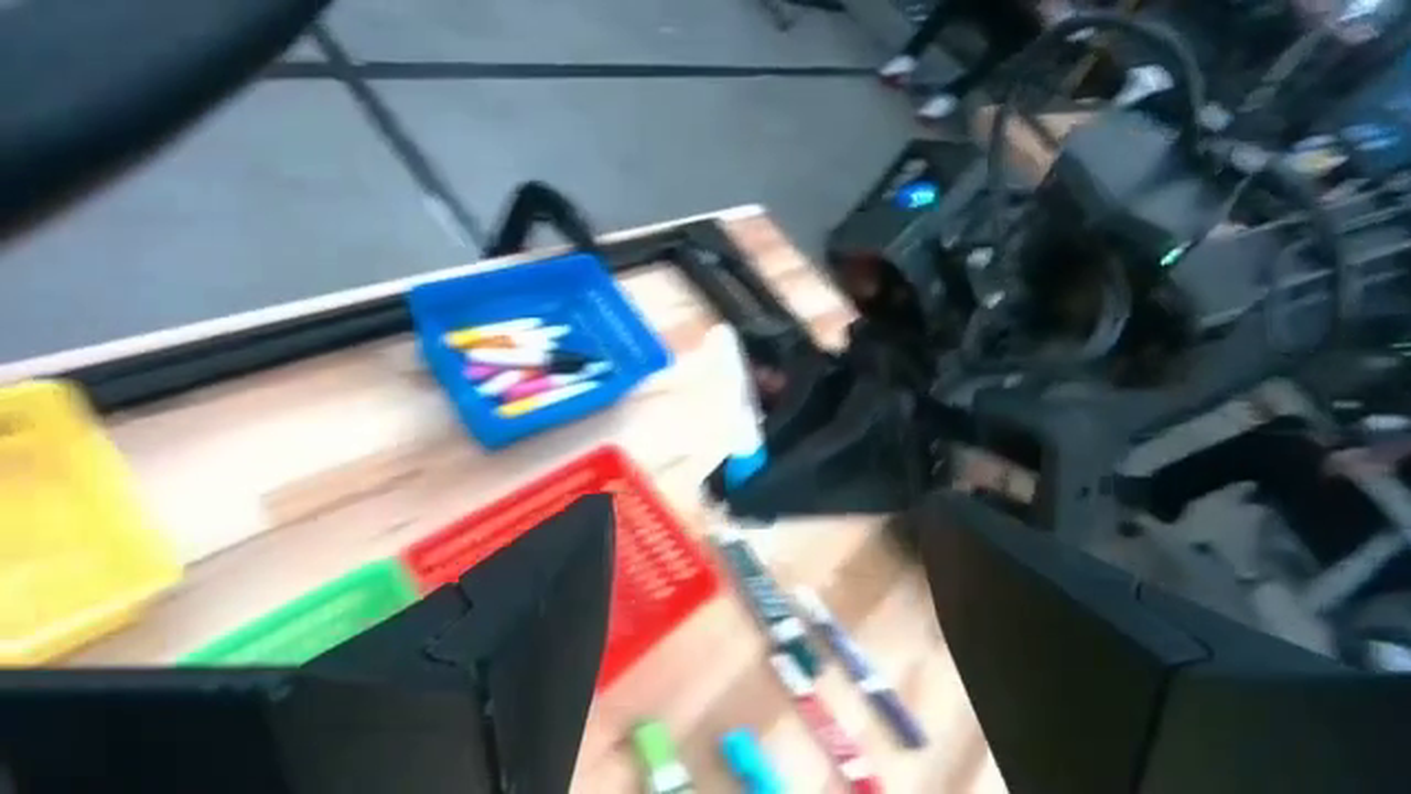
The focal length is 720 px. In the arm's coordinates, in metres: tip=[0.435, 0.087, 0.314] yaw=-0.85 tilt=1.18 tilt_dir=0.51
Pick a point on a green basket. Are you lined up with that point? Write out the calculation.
Green basket: at (298, 623)
Where the gripper would land if it went straight down: below the image
Error right in the image ~ -0.082 m
Error up in the image ~ 0.088 m
Image right, in the arm's axes = (cos(yaw), sin(yaw)) = (cos(-0.85), sin(-0.85)) = (0.660, -0.751)
Image up, in the arm's axes = (-sin(yaw), cos(yaw)) = (0.751, 0.660)
Move = error right * image right + error up * image up = -0.082 * (0.660, -0.751) + 0.088 * (0.751, 0.660) = (0.012, 0.120) m
Goal = tip + move = (0.435, 0.087) + (0.012, 0.120) = (0.447, 0.207) m
Length of the move = sqrt(0.012**2 + 0.120**2) = 0.121 m
Lined up (within 0.02 m)? 0.121 >= 0.02, so no
